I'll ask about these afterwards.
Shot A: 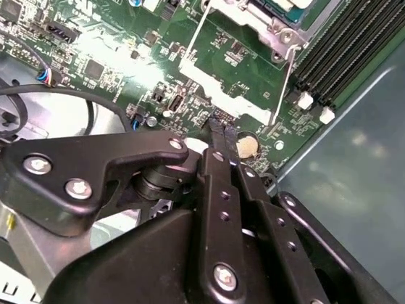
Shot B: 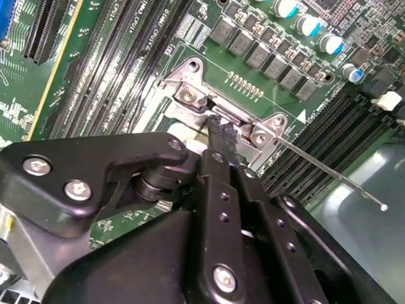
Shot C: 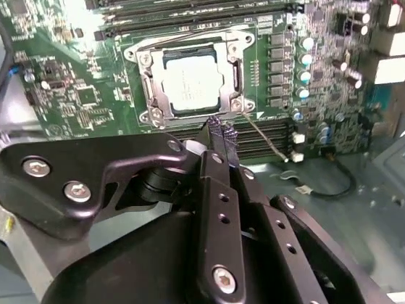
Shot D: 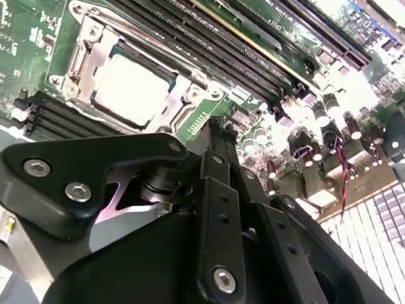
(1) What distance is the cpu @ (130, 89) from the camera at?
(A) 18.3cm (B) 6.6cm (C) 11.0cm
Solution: A
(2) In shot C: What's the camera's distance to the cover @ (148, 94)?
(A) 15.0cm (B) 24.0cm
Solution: B
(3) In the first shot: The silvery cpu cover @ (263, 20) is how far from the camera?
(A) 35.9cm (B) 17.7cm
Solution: B
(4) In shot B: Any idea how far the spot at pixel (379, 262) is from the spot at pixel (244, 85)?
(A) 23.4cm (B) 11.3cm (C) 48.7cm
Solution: B
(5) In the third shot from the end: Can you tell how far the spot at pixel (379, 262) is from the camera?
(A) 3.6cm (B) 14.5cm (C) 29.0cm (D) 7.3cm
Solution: B
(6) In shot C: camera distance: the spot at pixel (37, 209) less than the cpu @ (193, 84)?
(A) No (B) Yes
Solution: B
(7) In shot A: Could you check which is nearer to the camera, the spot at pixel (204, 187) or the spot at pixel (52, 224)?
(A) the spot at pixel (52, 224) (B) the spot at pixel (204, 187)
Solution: A
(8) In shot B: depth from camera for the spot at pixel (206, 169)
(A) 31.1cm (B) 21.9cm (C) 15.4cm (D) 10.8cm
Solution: D
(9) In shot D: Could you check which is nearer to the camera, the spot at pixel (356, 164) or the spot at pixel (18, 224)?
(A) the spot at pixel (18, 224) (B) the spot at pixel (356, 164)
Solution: A
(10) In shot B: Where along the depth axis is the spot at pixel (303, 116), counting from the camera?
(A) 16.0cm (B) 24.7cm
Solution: A
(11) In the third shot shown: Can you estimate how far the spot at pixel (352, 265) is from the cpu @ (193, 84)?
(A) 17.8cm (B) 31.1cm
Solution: A
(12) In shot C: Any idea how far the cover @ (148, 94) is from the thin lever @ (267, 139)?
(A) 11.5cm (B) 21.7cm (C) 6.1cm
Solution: A
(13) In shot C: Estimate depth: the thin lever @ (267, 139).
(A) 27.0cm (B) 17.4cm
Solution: A
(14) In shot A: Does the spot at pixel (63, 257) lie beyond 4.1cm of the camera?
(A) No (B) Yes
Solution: B
